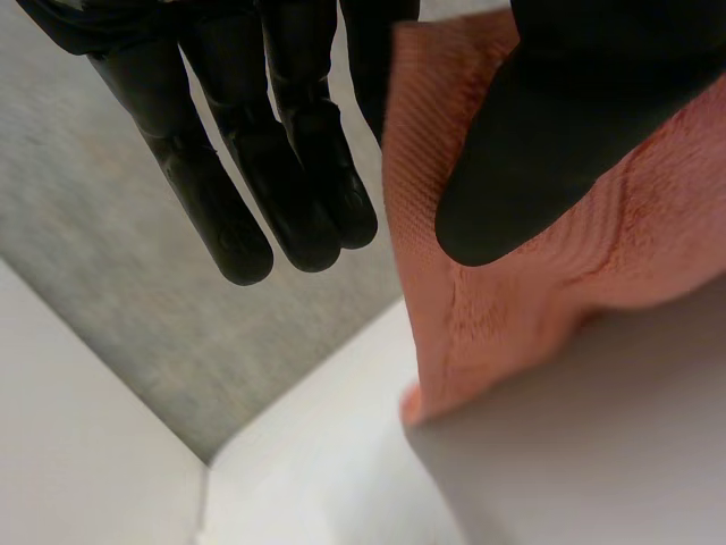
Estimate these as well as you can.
Q: Is pixel (222, 370) less than 1 metre away from where the picture was taken?
A: Yes.
Q: Is pixel (319, 446) less than 1 metre away from where the picture was taken?
A: Yes.
Q: Is pixel (302, 408) less than 0.78 metres away from where the picture was taken?
A: Yes.
Q: Is pixel (353, 117) less than 1 metre away from where the picture was taken?
A: Yes.
Q: Is pixel (321, 274) less than 2 metres away from where the picture was taken?
A: Yes.
Q: Is pixel (116, 274) less than 1 metre away from where the picture was taken?
A: Yes.
Q: What depth would a depth sensor at the camera report for pixel (69, 145)? Tell me briefly.
A: Pixel (69, 145) is at a depth of 0.561 metres.
